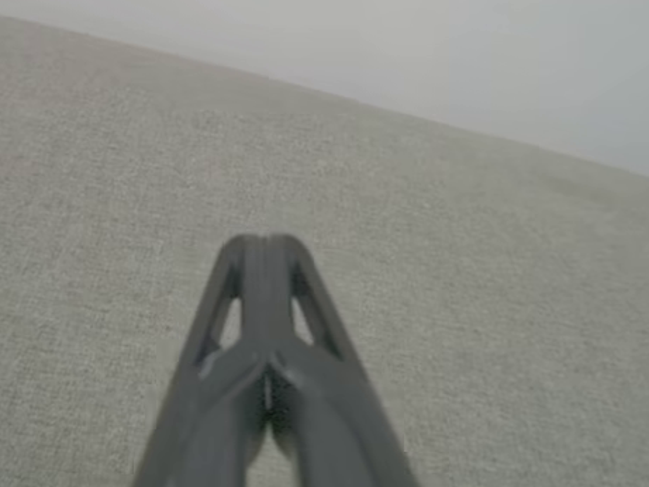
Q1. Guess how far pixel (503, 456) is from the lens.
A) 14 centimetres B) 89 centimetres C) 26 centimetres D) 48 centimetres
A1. C

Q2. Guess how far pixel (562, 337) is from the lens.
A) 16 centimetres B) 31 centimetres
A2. B

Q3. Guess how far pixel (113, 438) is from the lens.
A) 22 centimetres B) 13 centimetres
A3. A

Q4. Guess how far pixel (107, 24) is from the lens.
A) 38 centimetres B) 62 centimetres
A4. B

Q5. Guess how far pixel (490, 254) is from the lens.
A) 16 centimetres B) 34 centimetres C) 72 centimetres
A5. B

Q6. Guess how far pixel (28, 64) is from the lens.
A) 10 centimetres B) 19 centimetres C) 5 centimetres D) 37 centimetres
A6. D

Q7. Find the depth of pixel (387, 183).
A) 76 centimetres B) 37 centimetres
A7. B

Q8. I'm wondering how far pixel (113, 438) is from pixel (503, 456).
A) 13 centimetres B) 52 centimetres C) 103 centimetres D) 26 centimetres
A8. A

